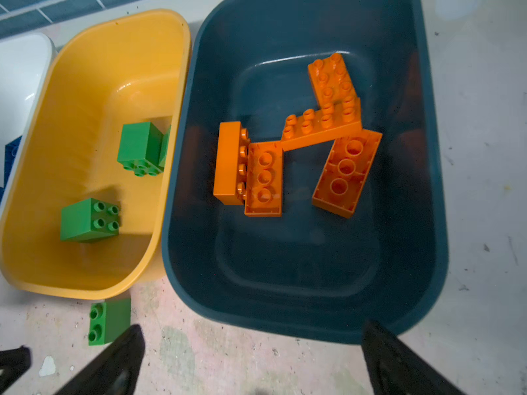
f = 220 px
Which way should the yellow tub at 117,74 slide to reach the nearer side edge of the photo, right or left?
left
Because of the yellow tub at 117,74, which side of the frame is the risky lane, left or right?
left
